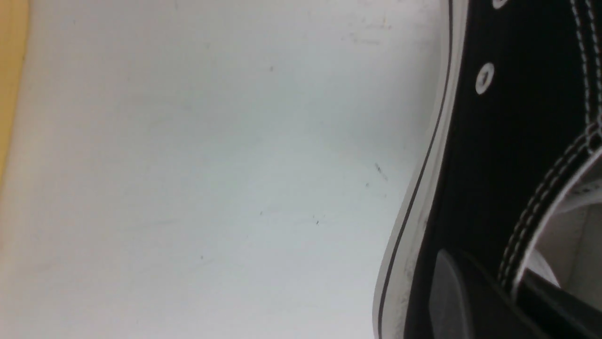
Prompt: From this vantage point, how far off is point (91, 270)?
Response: Around 257 millimeters.

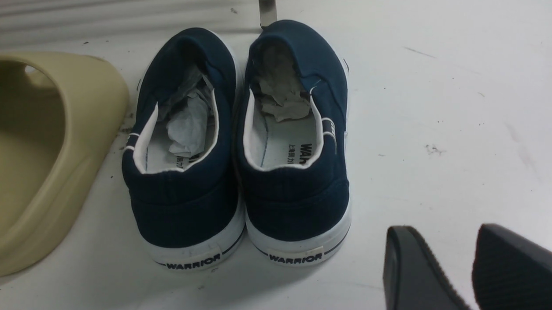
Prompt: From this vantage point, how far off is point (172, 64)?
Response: Around 308 millimeters.

